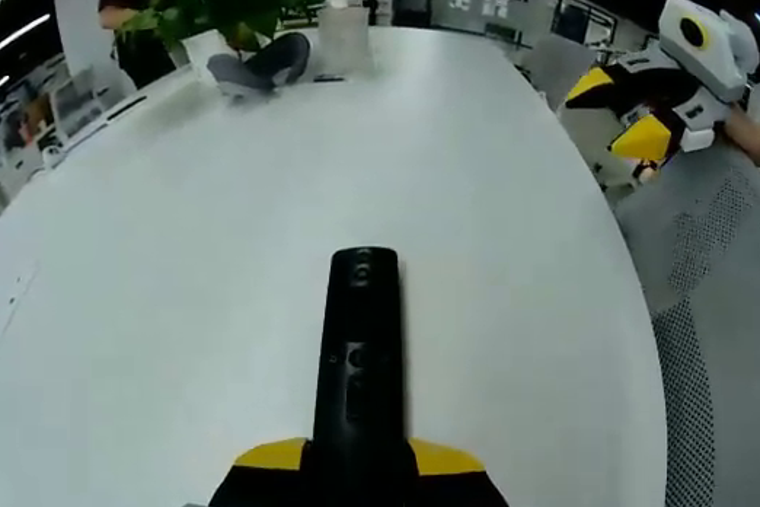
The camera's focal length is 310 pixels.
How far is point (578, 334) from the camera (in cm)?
15.3
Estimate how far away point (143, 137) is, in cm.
34.6
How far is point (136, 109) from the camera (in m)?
0.476
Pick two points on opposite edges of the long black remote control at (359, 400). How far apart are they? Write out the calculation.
Physical size ≈ 3.5 cm
Edges: (316, 398), (403, 404)
Apparent size = √((403 − 316)² + (404 − 398)²) = 87 px
